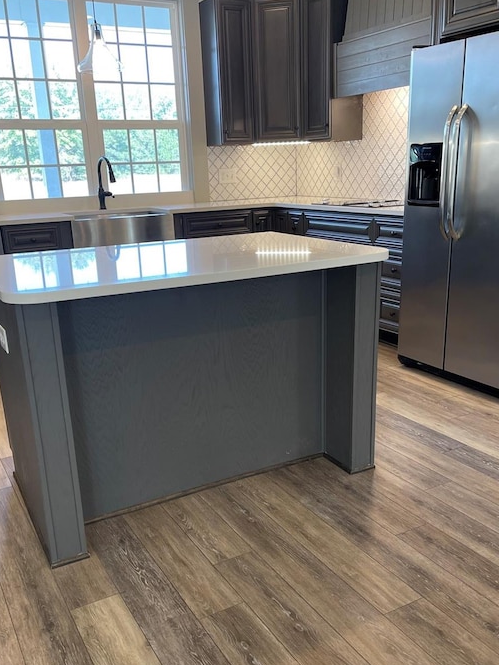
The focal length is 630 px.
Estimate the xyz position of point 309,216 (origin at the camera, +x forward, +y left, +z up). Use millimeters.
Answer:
(4988, -473, 909)

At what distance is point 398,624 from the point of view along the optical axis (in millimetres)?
1732

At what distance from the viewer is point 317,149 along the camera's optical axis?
5.72m

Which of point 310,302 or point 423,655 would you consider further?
point 310,302

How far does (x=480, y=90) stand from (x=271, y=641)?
2.75 metres

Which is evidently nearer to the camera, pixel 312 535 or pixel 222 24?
pixel 312 535

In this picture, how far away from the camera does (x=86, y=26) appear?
5.01 metres

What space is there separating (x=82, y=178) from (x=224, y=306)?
327 centimetres

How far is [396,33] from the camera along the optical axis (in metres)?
4.16

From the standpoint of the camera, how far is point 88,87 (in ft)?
16.8

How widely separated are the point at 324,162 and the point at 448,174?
2.47 metres

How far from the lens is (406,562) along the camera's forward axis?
202 cm

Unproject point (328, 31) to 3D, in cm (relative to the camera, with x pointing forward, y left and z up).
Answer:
(487, -60, 227)

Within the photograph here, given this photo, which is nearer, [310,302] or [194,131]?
[310,302]

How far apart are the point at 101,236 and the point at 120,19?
2042 millimetres

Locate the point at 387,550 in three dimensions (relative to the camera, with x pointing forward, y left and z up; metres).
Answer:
(2.08, -0.47, -0.74)

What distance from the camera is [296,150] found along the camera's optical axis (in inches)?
235

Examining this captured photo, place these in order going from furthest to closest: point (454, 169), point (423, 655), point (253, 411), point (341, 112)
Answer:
point (341, 112)
point (454, 169)
point (253, 411)
point (423, 655)

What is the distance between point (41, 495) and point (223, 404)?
30.7 inches

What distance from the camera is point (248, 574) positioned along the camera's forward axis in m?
1.98

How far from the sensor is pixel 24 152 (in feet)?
16.4

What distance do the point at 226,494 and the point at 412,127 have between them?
2.37 meters

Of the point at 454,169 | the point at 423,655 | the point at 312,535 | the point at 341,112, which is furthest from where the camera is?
the point at 341,112
